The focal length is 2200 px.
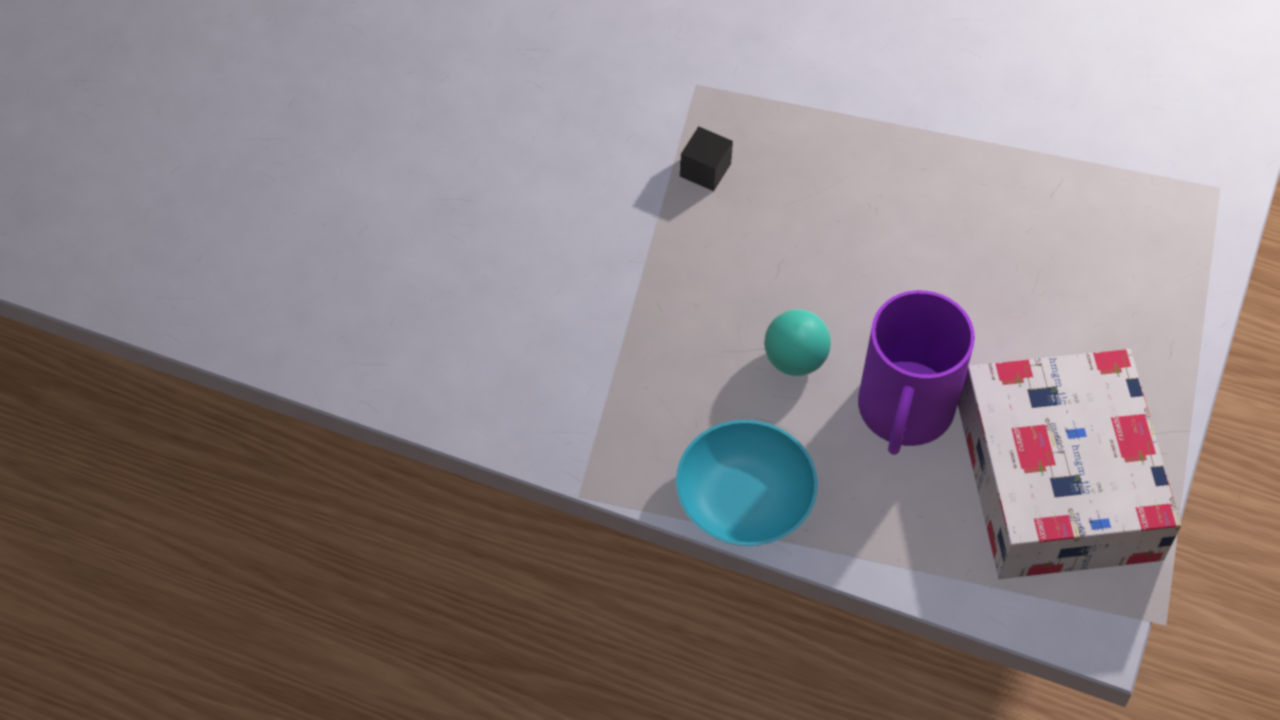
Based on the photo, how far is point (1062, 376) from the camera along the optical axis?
1.809 metres

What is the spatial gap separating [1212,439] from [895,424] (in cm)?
107.2

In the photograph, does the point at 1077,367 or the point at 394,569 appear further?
the point at 394,569

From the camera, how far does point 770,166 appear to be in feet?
6.547

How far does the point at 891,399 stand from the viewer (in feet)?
5.885

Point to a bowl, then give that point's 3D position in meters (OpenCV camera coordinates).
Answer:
[746,482], at (0.088, 0.102, 1.823)

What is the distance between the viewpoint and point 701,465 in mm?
1824

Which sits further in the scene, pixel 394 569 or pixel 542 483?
pixel 394 569

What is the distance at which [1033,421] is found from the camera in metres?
1.787

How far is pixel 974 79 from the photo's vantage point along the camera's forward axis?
2051mm

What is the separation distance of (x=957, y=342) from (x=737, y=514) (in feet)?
0.759

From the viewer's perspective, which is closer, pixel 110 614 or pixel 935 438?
pixel 935 438

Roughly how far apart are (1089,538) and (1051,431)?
3.81 inches

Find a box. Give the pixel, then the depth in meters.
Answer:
[1067, 464], 1.767 meters

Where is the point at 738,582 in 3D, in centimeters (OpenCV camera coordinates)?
(11.7, 26.3, 260.0)

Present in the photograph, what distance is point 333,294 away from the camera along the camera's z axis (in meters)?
1.918

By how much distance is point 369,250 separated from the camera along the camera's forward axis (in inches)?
76.48

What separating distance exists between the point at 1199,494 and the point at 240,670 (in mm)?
1165

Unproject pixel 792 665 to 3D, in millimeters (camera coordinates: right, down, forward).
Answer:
(177, 354, 2546)
